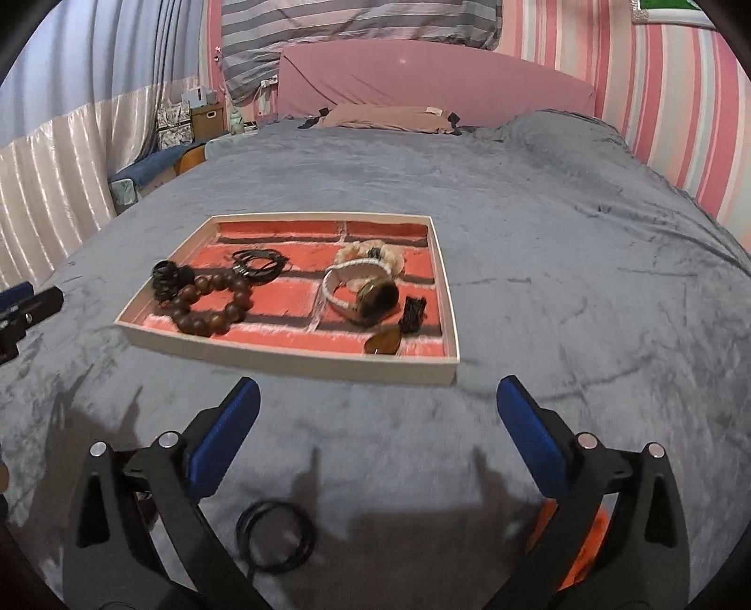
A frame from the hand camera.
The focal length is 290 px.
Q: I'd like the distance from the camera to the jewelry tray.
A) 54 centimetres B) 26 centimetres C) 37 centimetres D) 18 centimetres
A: B)
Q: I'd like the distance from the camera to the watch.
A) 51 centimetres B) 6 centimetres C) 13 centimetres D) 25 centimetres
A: D)
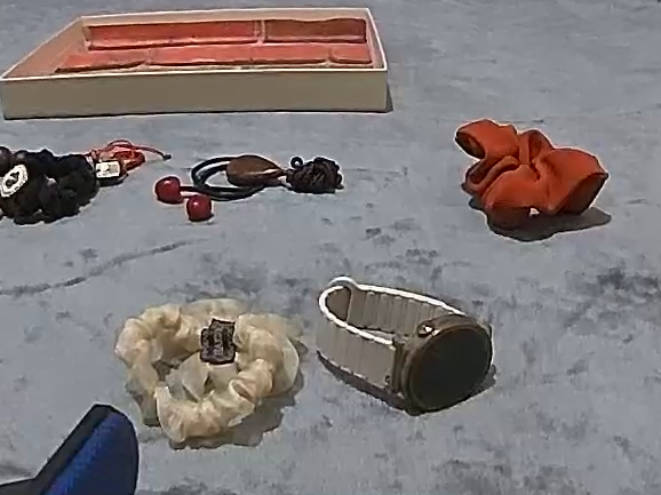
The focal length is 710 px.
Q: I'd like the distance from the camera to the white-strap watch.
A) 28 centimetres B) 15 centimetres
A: A)
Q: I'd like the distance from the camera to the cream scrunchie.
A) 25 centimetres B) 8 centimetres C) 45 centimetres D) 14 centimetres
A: A)
